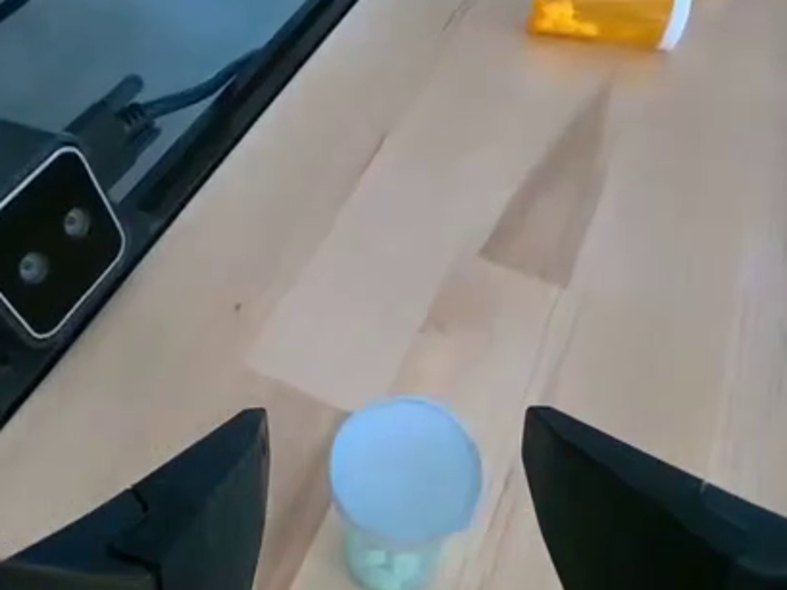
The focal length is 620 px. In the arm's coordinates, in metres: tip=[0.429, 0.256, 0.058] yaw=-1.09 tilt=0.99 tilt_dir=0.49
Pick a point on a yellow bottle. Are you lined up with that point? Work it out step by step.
Yellow bottle: pixel (624, 10)
Spot straight below the gripper: (408, 431)
Gap right in the picture ≈ 0.106 m
Gap up in the picture ≈ 0.216 m
Picture right, in the arm's axes = (cos(yaw), sin(yaw)) = (cos(-1.09), sin(-1.09)) = (0.462, -0.887)
Picture up, in the arm's axes = (-sin(yaw), cos(yaw)) = (0.887, 0.462)
Move = gap right × picture right + gap up × picture up = 0.106 × (0.462, -0.887) + 0.216 × (0.887, 0.462) = (0.241, 0.006) m
Target = tip + move = (0.429, 0.256) + (0.241, 0.006) = (0.670, 0.262) m
Distance to move = √(0.241² + 0.006²) = 0.241 m
Lined up (within 0.02 m)? 0.241 ≥ 0.02, so no
